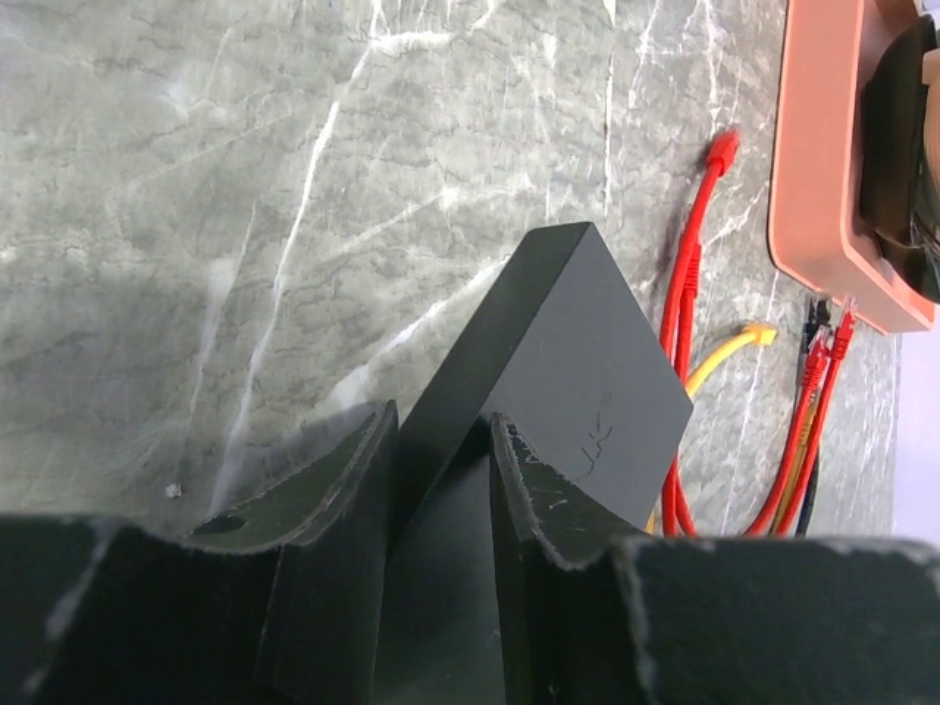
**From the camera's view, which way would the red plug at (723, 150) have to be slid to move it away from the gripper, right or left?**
Right

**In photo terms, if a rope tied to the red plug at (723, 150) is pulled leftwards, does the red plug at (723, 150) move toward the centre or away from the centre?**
Toward the centre

